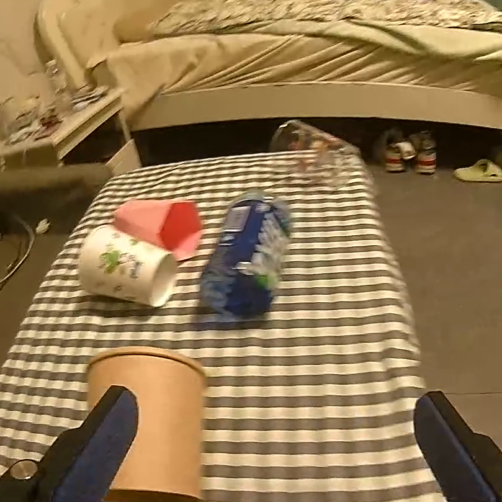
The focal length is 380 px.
<question>Two claims: the blue bottle at (250, 259) is to the left of the white printed cup, or the blue bottle at (250, 259) is to the right of the white printed cup, from the camera's view. Which direction appears in the false claim: right or left?
a) right b) left</question>
<answer>b</answer>
<question>If the blue bottle at (250, 259) were slid straight toward the white printed cup, would it move right or left across the image?
a) left b) right</question>
<answer>a</answer>
